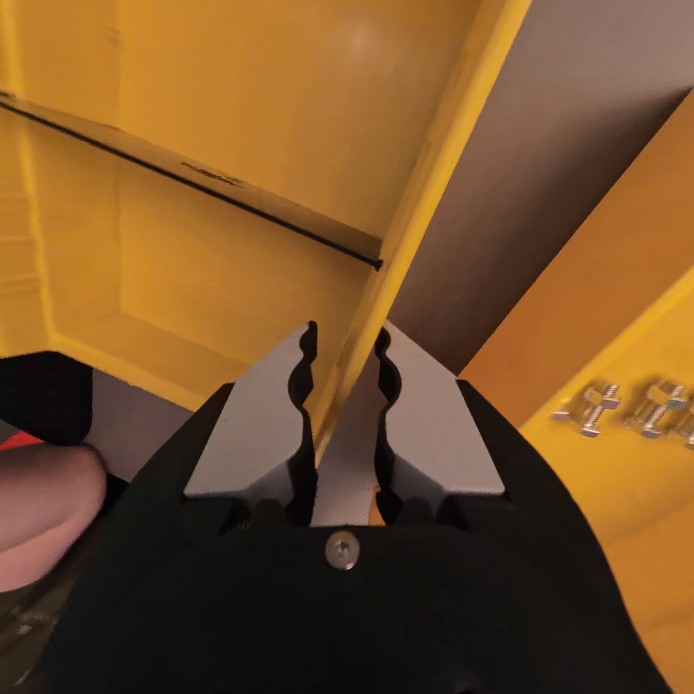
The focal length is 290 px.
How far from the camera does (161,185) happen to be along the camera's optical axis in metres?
0.196

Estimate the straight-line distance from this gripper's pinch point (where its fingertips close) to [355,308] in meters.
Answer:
0.050

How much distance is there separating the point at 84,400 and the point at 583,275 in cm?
41.5

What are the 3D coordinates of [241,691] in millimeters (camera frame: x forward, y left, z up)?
(37, 13, -44)

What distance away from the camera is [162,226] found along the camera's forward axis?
208 mm

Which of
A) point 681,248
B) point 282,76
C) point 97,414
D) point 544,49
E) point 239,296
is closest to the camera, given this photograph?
point 681,248

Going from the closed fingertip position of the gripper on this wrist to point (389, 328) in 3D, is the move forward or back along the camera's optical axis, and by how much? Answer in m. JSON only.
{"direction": "back", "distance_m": 0.032}

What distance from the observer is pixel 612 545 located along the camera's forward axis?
23.5 cm

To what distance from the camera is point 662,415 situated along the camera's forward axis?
175 millimetres

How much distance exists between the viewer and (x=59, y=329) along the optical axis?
20.6cm

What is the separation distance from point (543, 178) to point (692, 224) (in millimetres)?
89

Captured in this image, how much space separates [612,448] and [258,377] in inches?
9.71

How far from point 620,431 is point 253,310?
0.270 meters

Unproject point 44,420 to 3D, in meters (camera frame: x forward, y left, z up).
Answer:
(0.306, 0.319, -0.078)

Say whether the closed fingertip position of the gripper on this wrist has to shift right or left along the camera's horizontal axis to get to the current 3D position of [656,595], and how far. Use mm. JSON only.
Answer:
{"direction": "right", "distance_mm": 215}

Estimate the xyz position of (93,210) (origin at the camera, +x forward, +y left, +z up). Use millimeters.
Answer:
(192, 168, 90)

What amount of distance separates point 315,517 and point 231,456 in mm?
283

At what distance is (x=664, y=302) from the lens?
0.078 metres

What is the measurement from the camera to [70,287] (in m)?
0.201

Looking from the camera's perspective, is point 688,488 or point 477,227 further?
point 688,488

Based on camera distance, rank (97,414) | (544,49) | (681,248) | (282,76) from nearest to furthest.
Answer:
(681,248) < (544,49) < (282,76) < (97,414)

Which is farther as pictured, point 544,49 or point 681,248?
point 544,49

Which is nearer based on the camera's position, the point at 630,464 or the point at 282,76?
the point at 282,76

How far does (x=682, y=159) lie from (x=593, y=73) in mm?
68

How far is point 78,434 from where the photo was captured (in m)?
0.319

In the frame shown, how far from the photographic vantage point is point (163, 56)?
0.166 metres

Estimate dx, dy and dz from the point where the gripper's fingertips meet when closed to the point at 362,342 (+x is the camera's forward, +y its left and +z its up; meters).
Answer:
(-0.040, -0.008, -0.012)
